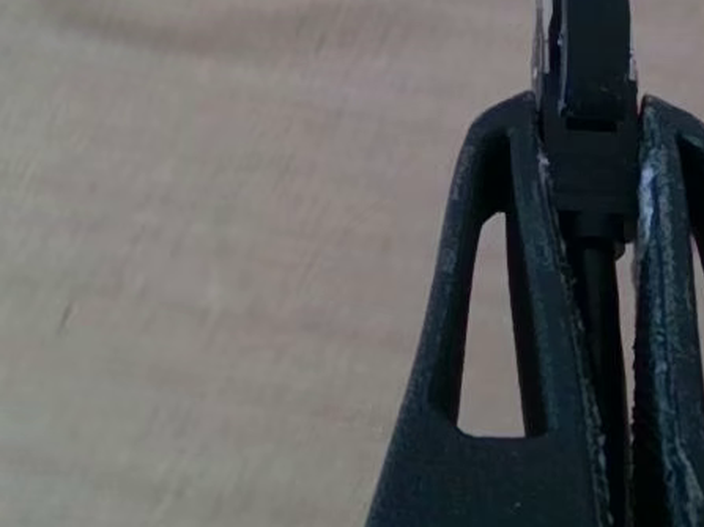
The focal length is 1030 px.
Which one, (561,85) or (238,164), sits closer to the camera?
(561,85)

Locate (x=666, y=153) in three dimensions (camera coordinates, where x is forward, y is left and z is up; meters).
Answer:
(0.107, -0.034, 0.012)

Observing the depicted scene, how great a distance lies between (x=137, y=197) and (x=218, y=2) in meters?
0.031

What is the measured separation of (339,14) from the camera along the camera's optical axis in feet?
0.493

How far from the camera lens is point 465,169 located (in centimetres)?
11.0

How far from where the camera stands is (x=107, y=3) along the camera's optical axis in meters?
0.154

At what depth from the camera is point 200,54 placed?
15.2 cm

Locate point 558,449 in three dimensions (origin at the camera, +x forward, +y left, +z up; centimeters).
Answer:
(8.3, -1.7, -1.5)

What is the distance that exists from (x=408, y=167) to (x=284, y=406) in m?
0.037

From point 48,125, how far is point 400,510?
0.095m

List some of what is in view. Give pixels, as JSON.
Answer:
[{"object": "ethernet cable", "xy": [589, 51]}]

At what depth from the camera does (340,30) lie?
150 mm

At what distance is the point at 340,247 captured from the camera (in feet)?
0.476

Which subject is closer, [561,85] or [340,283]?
[561,85]

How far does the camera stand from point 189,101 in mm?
151

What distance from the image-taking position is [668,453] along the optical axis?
0.081 m

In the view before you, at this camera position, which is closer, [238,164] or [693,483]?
[693,483]
